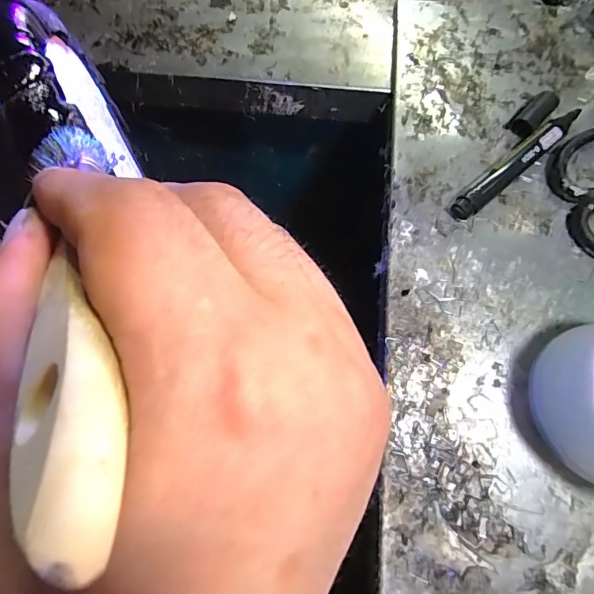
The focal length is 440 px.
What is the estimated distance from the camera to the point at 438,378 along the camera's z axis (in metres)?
0.29

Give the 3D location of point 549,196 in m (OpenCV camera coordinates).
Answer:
(0.176, -0.073, 0.326)

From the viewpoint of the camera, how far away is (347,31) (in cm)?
36.6

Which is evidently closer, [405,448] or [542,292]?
[405,448]

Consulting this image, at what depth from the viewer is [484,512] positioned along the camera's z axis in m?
0.27

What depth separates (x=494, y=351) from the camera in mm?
297

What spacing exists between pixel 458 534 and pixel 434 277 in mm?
148

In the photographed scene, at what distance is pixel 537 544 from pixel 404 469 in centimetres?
7.6

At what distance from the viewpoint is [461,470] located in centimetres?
27.7

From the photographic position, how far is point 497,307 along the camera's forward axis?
0.30 metres

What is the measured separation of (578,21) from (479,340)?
0.29 m

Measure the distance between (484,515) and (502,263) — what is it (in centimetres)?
15.2

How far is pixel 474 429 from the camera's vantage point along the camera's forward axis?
0.28m

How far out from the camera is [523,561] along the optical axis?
0.876ft

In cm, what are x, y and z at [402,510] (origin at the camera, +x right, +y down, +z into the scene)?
(5.7, 11.7, 26.9)

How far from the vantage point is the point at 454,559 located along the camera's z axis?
0.870 feet

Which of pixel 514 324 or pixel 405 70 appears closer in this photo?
pixel 514 324

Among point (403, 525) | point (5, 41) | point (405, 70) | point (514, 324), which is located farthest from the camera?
point (405, 70)

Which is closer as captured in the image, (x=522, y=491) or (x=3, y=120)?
(x=3, y=120)

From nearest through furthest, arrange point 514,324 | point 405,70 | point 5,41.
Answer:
point 5,41, point 514,324, point 405,70

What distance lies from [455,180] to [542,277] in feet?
0.28

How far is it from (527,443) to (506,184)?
0.544 ft

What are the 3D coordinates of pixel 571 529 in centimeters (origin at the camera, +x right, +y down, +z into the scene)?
(14.7, 12.4, 27.2)
